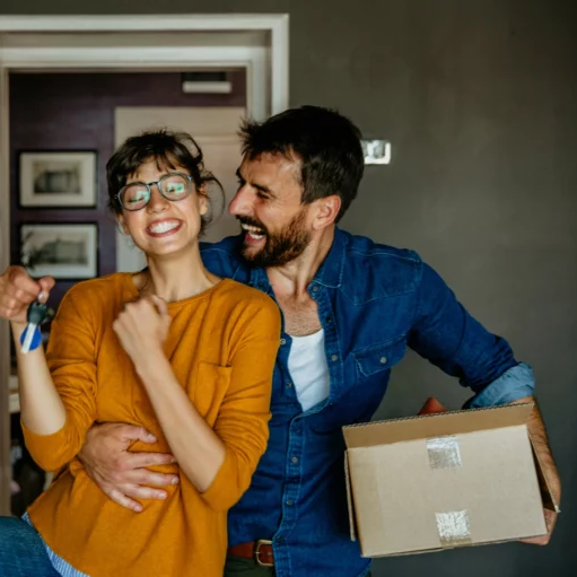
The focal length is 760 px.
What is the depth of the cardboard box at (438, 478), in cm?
135.4
